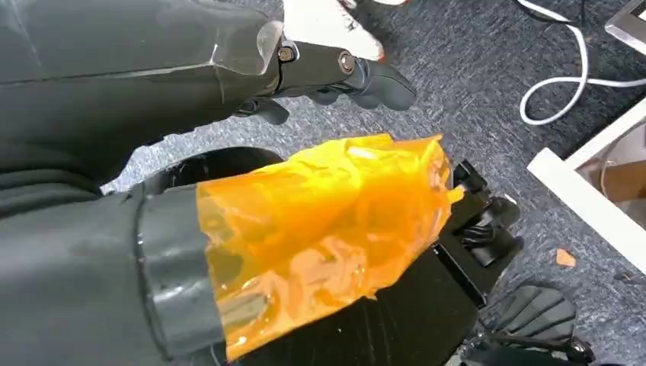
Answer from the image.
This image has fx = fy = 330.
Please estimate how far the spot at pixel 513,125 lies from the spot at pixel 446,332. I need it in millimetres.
526
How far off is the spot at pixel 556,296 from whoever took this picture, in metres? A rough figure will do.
0.52
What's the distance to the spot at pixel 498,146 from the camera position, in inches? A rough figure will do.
22
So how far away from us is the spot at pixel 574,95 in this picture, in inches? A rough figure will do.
20
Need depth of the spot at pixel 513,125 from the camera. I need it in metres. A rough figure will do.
0.56
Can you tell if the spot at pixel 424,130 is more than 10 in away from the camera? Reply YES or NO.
YES
